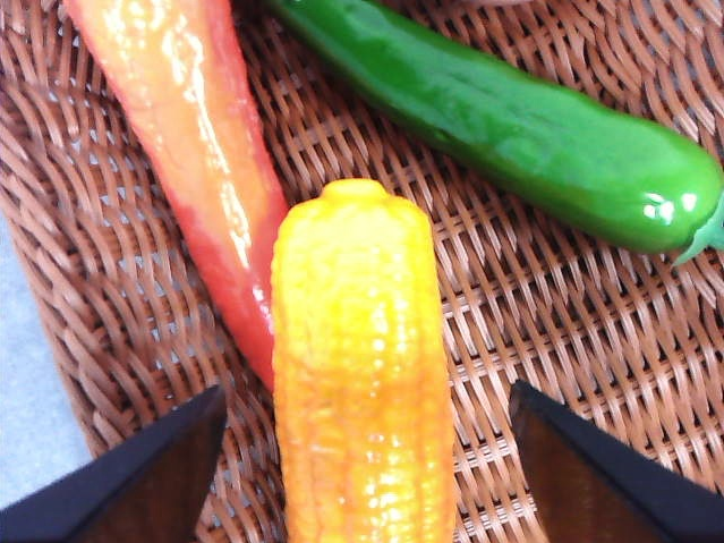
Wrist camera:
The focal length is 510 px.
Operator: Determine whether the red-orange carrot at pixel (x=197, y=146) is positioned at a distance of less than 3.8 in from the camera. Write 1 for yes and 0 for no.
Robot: 0
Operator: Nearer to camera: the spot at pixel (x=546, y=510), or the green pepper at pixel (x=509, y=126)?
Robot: the spot at pixel (x=546, y=510)
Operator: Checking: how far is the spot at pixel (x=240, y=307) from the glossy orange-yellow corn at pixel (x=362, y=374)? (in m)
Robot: 0.045 m
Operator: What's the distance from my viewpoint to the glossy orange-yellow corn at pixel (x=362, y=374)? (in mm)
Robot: 123 mm
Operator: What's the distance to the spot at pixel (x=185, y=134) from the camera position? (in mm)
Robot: 138 mm
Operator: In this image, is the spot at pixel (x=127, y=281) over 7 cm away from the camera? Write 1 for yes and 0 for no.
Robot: 1
